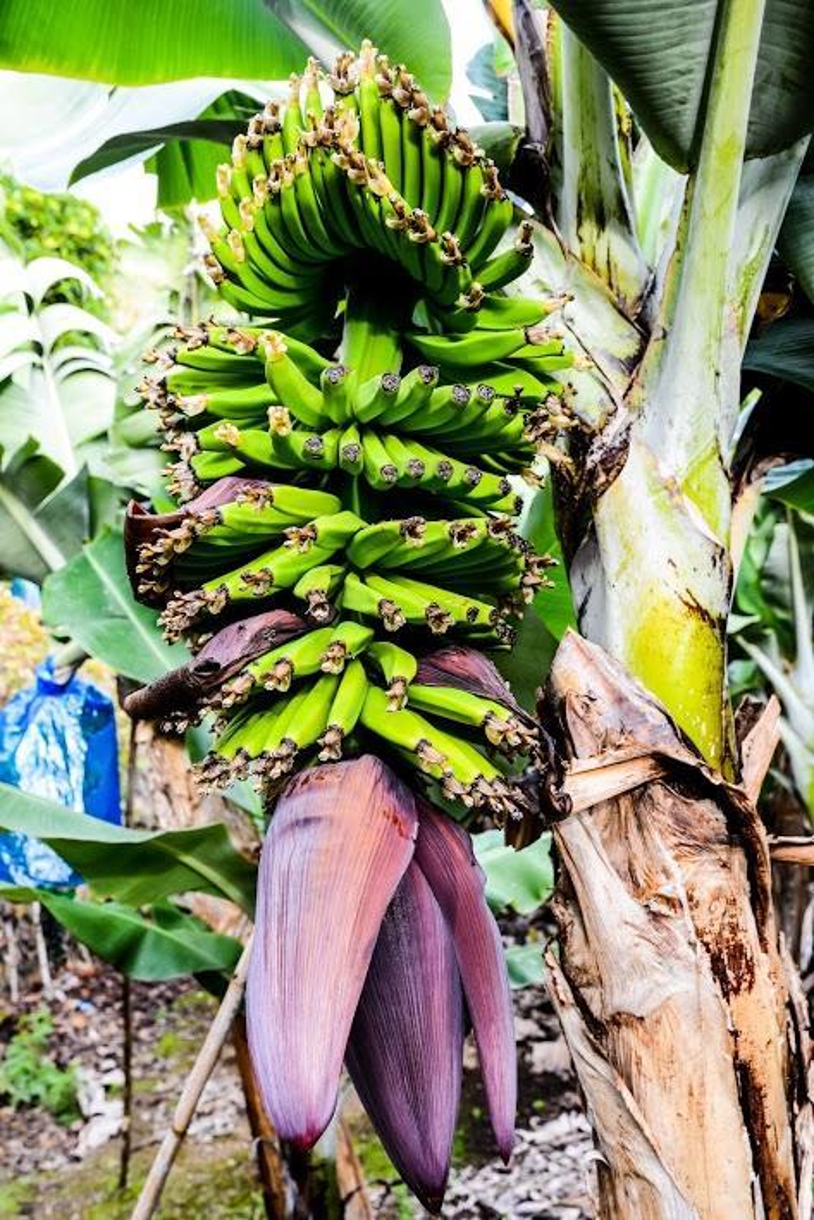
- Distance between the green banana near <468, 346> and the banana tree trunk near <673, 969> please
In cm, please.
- 51.1 cm
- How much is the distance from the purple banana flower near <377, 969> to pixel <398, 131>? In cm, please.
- 62.7 cm
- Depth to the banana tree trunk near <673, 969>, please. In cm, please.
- 95.3 cm
